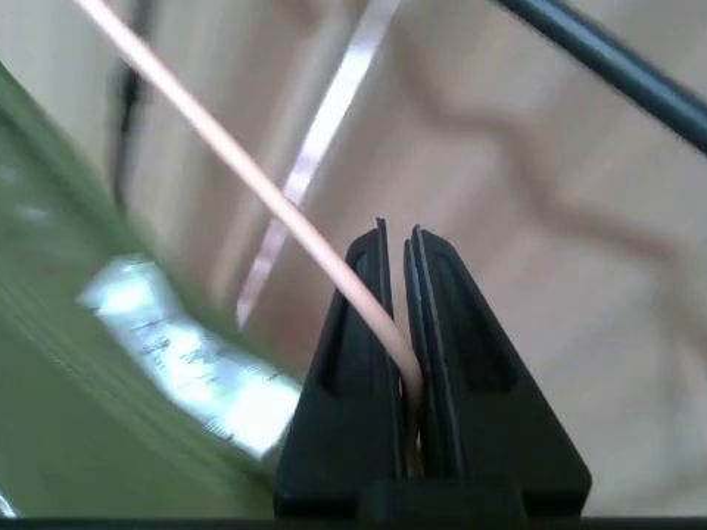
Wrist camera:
Question: Range to pixel (672, 249)?
(A) 1378 mm
(B) 639 mm
(C) 938 mm
(D) 435 mm
Answer: D

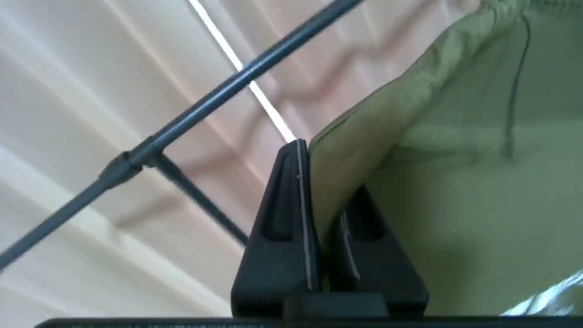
Question: Range to pixel (119, 58)?
(A) 162 mm
(B) 97 mm
(C) 452 mm
(D) 270 mm
Answer: C

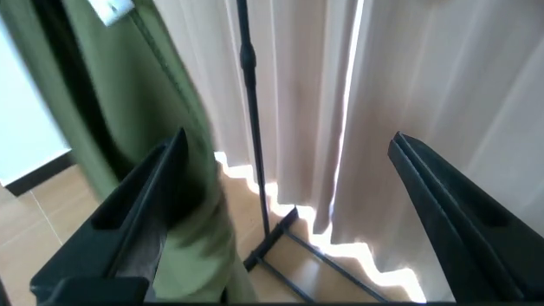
Question: Range to pixel (477, 162)?
(A) 932 mm
(B) 552 mm
(C) 193 mm
(D) 326 mm
Answer: B

